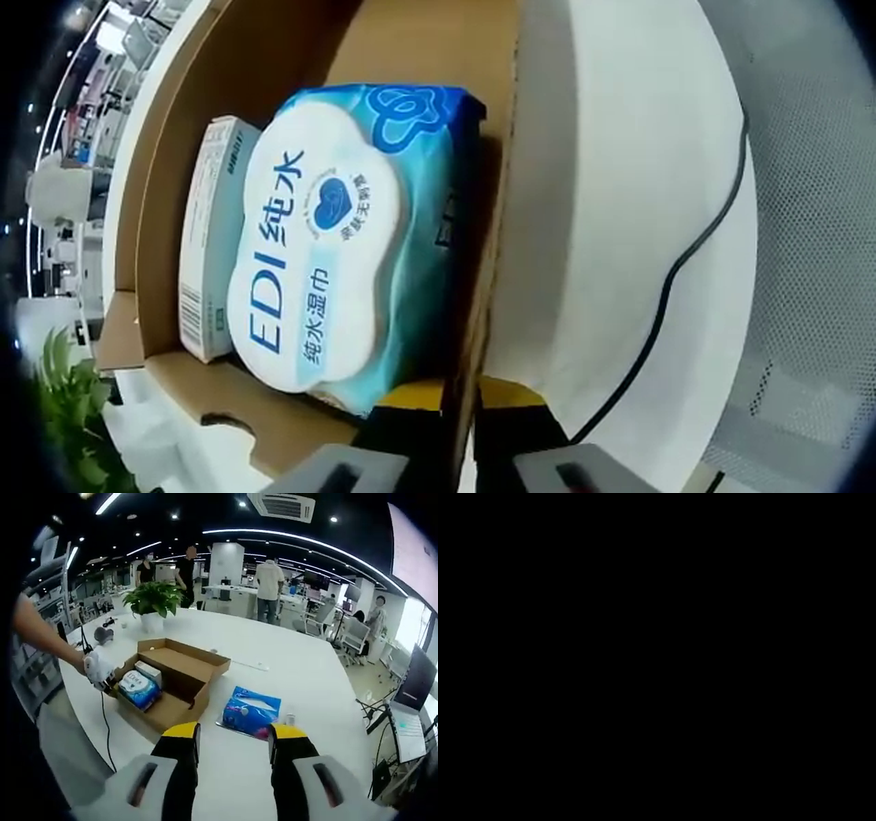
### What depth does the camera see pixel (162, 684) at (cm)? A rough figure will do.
Approximately 42 centimeters

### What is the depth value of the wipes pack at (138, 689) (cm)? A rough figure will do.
Approximately 33 centimeters

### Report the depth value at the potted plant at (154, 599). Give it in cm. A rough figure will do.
Approximately 66 centimeters

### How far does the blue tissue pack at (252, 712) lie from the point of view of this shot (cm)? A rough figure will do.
Approximately 32 centimeters

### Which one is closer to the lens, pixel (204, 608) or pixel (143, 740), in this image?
Pixel (143, 740)

